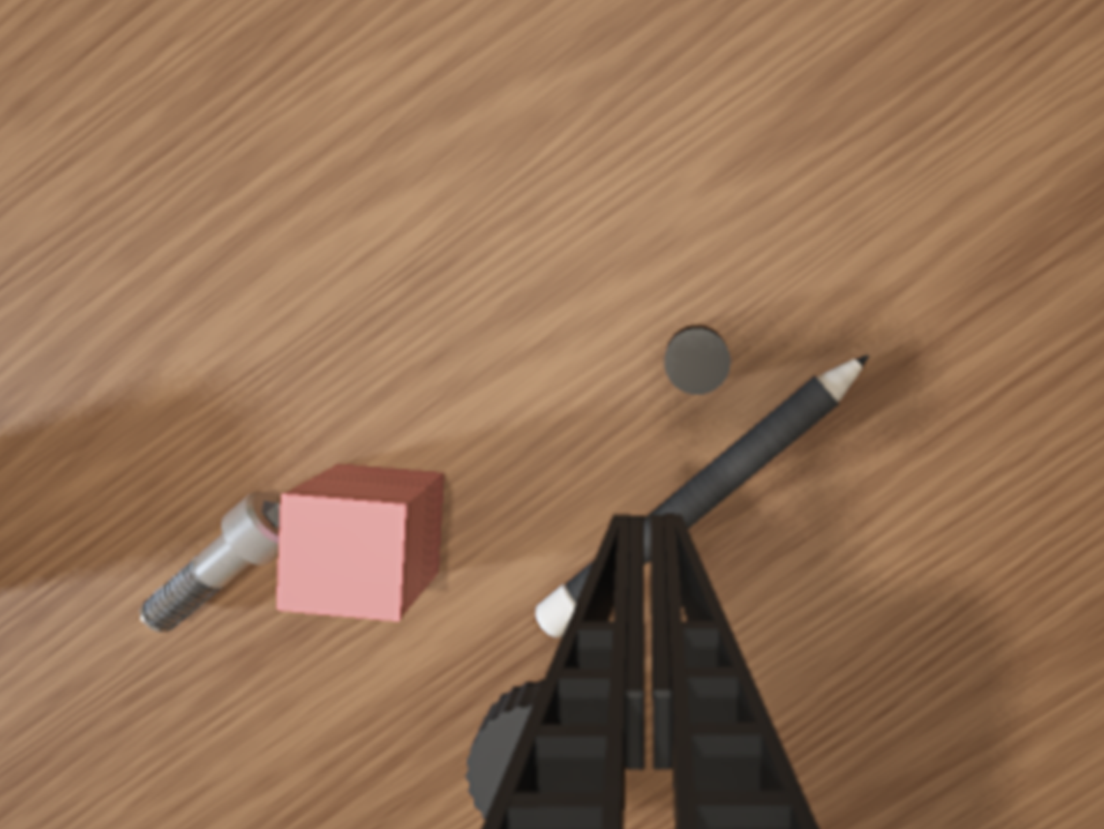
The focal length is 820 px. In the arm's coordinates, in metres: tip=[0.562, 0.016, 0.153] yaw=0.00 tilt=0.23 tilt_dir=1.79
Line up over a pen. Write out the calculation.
Pen: pixel (726, 472)
Spot straight below the gripper: (664, 429)
Offset right in the image: about 0.017 m
Offset up in the image: about -0.009 m
Image right, in the arm's axes = (cos(yaw), sin(yaw)) = (cos(0.00), sin(0.00)) = (1.000, 0.000)
Image up, in the arm's axes = (-sin(yaw), cos(yaw)) = (0.000, 1.000)
Move = offset right * image right + offset up * image up = 0.017 * (1.000, 0.000) + (-0.009) * (0.000, 1.000) = (0.017, -0.009) m
Target = tip + move = (0.562, 0.016) + (0.017, -0.009) = (0.579, 0.007) m
Distance to move = sqrt(0.017^2 + (-0.009)^2) = 0.019 m
Lined up before the move (within 0.02 m)? 0.019 < 0.02, so yes
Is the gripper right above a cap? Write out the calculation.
Cap: pixel (696, 359)
Spot straight below the gripper: (664, 429)
Offset right in the image: about 0.009 m
Offset up in the image: about 0.023 m
Image right, in the arm's axes = (cos(yaw), sin(yaw)) = (cos(0.00), sin(0.00)) = (1.000, 0.000)
Image up, in the arm's axes = (-sin(yaw), cos(yaw)) = (0.000, 1.000)
Move = offset right * image right + offset up * image up = 0.009 * (1.000, 0.000) + 0.023 * (0.000, 1.000) = (0.009, 0.023) m
Target = tip + move = (0.562, 0.016) + (0.009, 0.023) = (0.571, 0.039) m
Distance to move = sqrt(0.009^2 + 0.023^2) = 0.025 m
Lined up (within 0.02 m)? 0.025 >= 0.02, so no
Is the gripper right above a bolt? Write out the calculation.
Bolt: pixel (220, 562)
Spot straight below the gripper: (664, 429)
Offset right in the image: about -0.123 m
Offset up in the image: about -0.034 m
Image right, in the arm's axes = (cos(yaw), sin(yaw)) = (cos(0.00), sin(0.00)) = (1.000, 0.000)
Image up, in the arm's axes = (-sin(yaw), cos(yaw)) = (0.000, 1.000)
Move = offset right * image right + offset up * image up = -0.123 * (1.000, 0.000) + (-0.034) * (0.000, 1.000) = (-0.123, -0.034) m
Target = tip + move = (0.562, 0.016) + (-0.123, -0.034) = (0.439, -0.018) m
Distance to move = sqrt((-0.123)^2 + (-0.034)^2) = 0.128 m
Lined up (within 0.02 m)? 0.128 >= 0.02, so no
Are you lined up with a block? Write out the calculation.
Block: pixel (359, 541)
Spot straight below the gripper: (664, 429)
Offset right in the image: about -0.076 m
Offset up in the image: about -0.022 m
Image right, in the arm's axes = (cos(yaw), sin(yaw)) = (cos(0.00), sin(0.00)) = (1.000, 0.000)
Image up, in the arm's axes = (-sin(yaw), cos(yaw)) = (0.000, 1.000)
Move = offset right * image right + offset up * image up = -0.076 * (1.000, 0.000) + (-0.022) * (0.000, 1.000) = (-0.076, -0.022) m
Target = tip + move = (0.562, 0.016) + (-0.076, -0.022) = (0.486, -0.006) m
Distance to move = sqrt((-0.076)^2 + (-0.022)^2) = 0.079 m
Lined up (within 0.02 m)? 0.079 >= 0.02, so no
